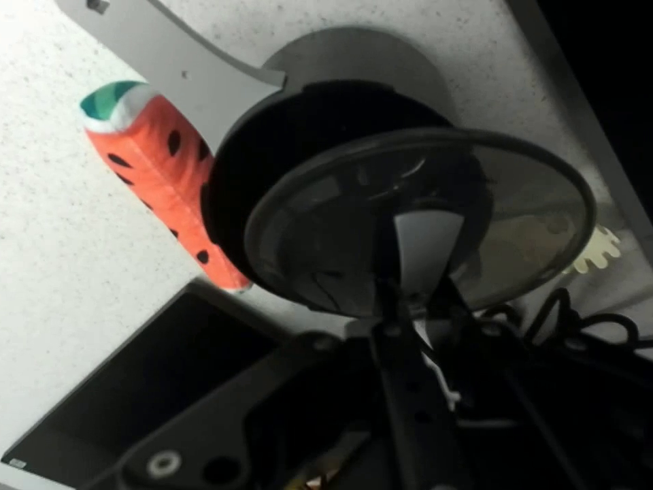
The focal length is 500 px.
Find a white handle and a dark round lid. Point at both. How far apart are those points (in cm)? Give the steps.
White handle: at (212, 86), depth: about 17.2 cm
Dark round lid: at (460, 194), depth: about 14.0 cm
Gap in the image plane: about 8.7 cm
Depth gap = 17.2 - 14.0 = 3.2 cm
Total distance = sqrt(gap in the image plane^2 + depth gap^2) = sqrt(8.7^2 + 3.2^2) = 9.3 cm
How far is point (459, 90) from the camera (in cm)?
24.9
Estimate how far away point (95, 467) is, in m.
0.523
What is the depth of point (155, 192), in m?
0.236
